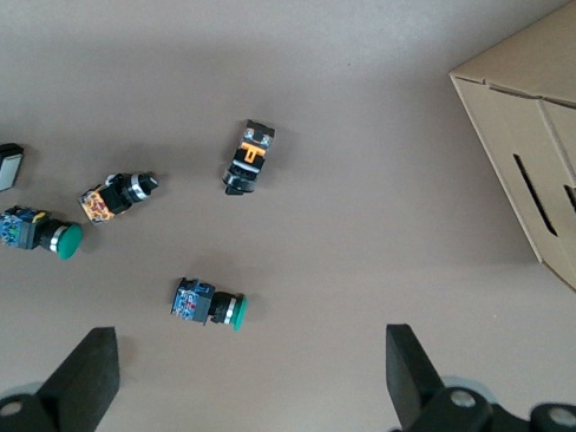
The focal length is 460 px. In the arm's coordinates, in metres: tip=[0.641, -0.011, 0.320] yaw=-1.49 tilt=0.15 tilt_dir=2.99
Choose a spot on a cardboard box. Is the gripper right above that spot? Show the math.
Cardboard box: pixel (558, 99)
Where the gripper would land: (279, 145)
Offset right in the picture: about 0.169 m
Offset up in the picture: about 0.069 m
Picture right, in the arm's axes = (cos(yaw), sin(yaw)) = (cos(-1.49), sin(-1.49)) = (0.081, -0.997)
Picture up, in the arm's axes = (-sin(yaw), cos(yaw)) = (0.997, 0.081)
Move = offset right * picture right + offset up * picture up = 0.169 * (0.081, -0.997) + 0.069 * (0.997, 0.081) = (0.082, -0.163) m
New position = tip + move = (0.641, -0.011) + (0.082, -0.163) = (0.723, -0.174) m
Length of the move = sqrt(0.082^2 + (-0.163)^2) = 0.182 m
Lined up (within 0.02 m)? 0.182 >= 0.02, so no
